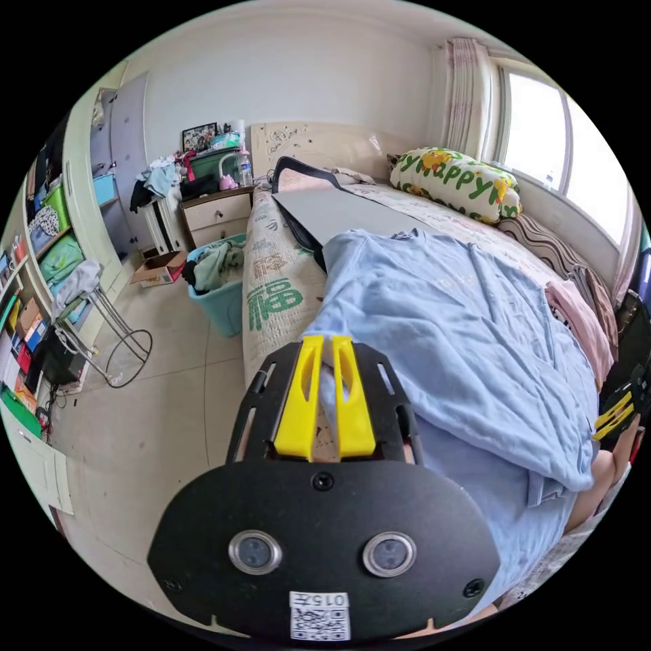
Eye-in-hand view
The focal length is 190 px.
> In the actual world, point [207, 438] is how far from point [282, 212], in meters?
The 3D distance between point [207, 438] and point [282, 212] comes to 0.910 meters.
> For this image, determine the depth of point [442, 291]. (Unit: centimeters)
The estimated depth of point [442, 291] from the camera is 27.4 centimeters.
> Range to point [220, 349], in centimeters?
Point [220, 349] lies at roughly 82.1 centimeters from the camera.
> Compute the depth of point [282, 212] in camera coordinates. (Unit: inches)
The distance between the lens and point [282, 212] is 25.7 inches.
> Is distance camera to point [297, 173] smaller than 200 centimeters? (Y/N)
Y
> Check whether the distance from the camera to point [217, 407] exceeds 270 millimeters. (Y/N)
Y
